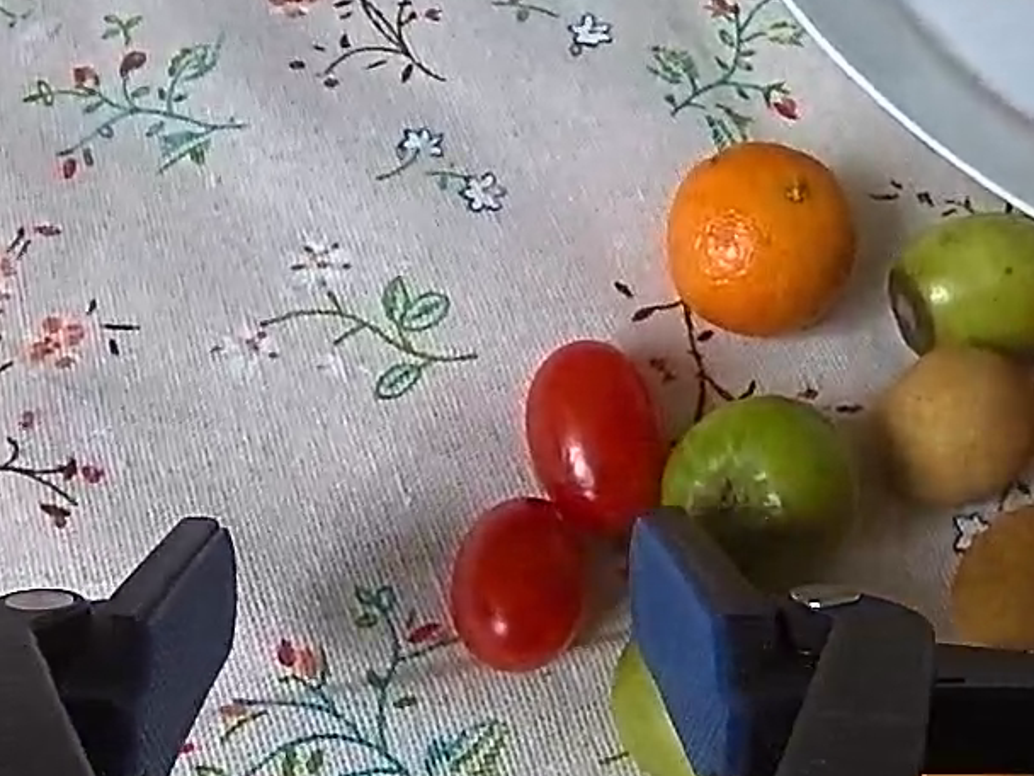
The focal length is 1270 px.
**How wide is the orange seen at (755, 225), so I know how far to open the claw in millimetres? Roughly is fine. Format: JSON**
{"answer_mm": 32}

**How far is the orange seen at (755, 225) from me, looking through this camera in millimetres? Roughly is fine. Format: JSON**
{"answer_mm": 200}

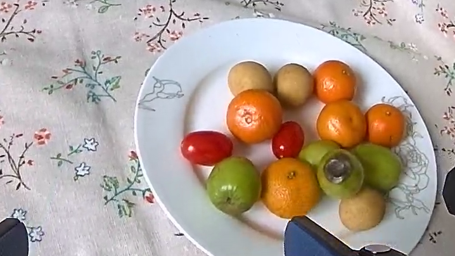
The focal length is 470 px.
**How far is the white plate from me, looking through this camera in millimetres? Roughly is fine. Format: JSON**
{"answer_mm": 301}

